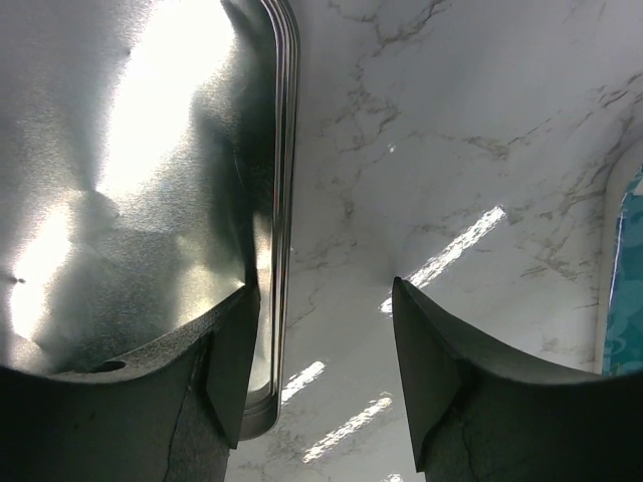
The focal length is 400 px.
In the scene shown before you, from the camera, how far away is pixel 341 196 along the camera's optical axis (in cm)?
13.3

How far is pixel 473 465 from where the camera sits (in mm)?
71

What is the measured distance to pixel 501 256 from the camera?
15.2 cm

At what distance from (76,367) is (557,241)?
0.657 feet

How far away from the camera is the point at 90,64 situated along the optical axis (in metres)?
0.106

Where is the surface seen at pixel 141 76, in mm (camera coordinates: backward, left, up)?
(-108, 52, 46)

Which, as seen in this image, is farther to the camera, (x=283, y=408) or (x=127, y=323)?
(x=283, y=408)

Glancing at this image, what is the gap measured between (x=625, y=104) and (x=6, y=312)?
228 mm

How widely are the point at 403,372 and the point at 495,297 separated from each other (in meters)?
0.061

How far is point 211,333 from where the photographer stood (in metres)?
0.093

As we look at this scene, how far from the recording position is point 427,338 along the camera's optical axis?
0.306 feet

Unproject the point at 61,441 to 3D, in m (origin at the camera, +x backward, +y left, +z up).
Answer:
(-0.046, 0.032, -0.024)

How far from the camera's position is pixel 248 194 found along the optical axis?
0.129 m

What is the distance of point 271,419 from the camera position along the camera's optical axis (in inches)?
7.50

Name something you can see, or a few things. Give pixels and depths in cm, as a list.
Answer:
- shiny metal lid (121,181): 12.3 cm

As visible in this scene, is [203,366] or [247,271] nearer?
[203,366]

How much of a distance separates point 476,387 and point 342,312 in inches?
3.90

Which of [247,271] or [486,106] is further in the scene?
[247,271]
